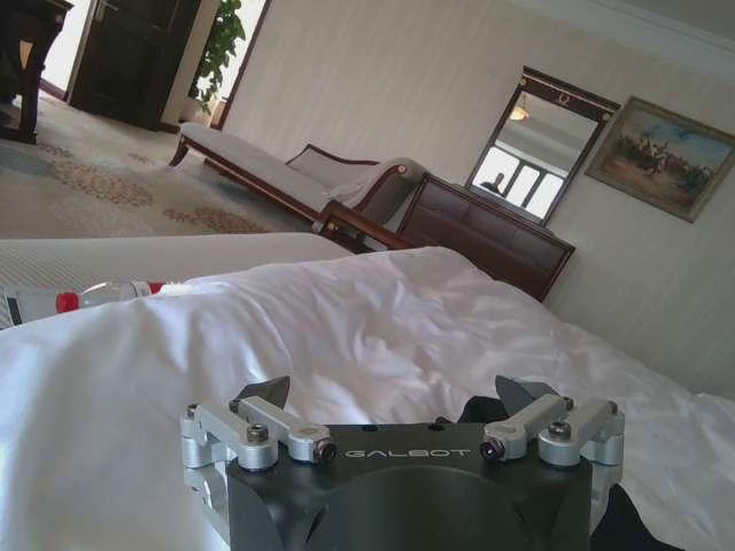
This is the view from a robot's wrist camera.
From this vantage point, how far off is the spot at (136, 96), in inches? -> about 162.9 in
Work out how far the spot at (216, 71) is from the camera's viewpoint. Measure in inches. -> about 201.1 in
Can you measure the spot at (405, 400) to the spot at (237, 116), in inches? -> about 162.1 in
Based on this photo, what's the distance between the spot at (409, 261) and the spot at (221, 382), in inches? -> about 33.3 in
